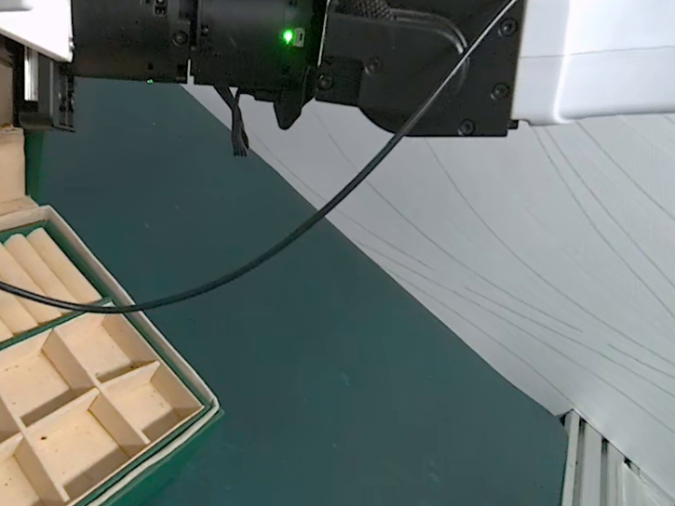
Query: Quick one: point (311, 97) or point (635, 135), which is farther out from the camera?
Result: point (635, 135)
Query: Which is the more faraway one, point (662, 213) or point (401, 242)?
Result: point (401, 242)
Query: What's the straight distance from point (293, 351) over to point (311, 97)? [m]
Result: about 0.301 meters
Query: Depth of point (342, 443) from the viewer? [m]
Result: about 0.483 meters
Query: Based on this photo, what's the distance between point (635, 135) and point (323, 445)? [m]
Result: about 0.419 meters
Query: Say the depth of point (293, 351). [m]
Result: about 0.526 meters
